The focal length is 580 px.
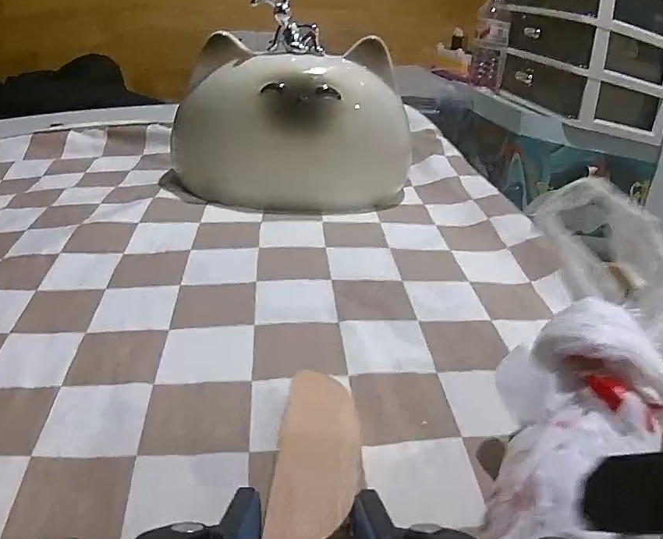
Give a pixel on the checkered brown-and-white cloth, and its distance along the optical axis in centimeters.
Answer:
(122,299), 27.3 centimeters

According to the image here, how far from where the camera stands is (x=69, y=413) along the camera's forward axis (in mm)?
196

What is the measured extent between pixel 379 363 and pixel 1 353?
166 mm

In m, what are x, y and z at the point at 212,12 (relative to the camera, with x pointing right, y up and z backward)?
(-0.261, 0.600, -1.230)

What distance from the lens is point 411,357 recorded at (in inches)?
9.64

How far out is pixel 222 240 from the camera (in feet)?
1.114

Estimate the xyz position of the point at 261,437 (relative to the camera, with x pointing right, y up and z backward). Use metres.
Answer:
(-0.024, -0.058, -0.195)

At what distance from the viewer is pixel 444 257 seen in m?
0.341

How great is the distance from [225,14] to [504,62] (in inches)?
24.45

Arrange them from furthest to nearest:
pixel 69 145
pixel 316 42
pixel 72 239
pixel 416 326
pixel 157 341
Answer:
pixel 69 145
pixel 316 42
pixel 72 239
pixel 416 326
pixel 157 341

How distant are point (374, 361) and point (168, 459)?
0.097m

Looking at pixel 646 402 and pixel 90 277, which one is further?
pixel 90 277

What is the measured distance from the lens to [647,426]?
0.496 ft

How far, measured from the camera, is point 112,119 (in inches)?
22.44

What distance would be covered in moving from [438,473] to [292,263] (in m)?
0.162

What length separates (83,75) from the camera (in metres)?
1.133

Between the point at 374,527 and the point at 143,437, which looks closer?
the point at 374,527

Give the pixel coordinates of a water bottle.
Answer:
[493, 38]

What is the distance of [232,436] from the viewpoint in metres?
0.194
